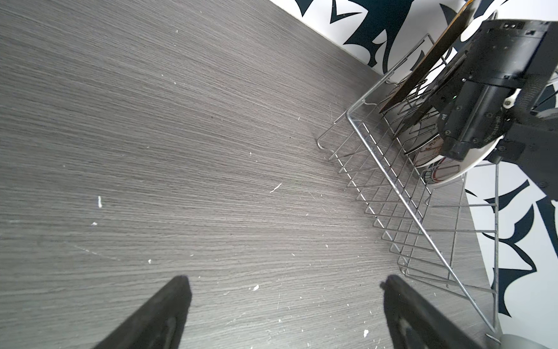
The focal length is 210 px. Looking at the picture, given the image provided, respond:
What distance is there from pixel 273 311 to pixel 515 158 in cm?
30.2

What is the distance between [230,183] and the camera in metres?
0.265

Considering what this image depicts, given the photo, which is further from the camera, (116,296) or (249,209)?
(249,209)

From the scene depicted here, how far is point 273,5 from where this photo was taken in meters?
0.391

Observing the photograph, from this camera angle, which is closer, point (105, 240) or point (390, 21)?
point (105, 240)

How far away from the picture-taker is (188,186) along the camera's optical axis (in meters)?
0.239

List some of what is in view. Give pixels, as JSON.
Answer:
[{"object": "dish rack", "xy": [399, 190]}]

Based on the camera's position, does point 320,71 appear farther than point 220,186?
Yes

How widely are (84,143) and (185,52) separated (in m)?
0.151

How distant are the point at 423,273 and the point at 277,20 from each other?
539 millimetres

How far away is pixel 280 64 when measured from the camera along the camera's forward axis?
362 mm

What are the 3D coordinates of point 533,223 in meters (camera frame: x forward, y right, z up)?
(0.563, 0.691, -0.125)

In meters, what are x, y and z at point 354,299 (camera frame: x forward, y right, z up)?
(0.323, 0.114, -0.175)

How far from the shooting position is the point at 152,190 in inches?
8.65

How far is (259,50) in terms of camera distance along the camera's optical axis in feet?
1.133

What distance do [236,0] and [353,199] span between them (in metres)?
0.370

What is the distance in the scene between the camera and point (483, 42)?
0.695ft

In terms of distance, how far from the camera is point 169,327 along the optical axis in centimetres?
8.6
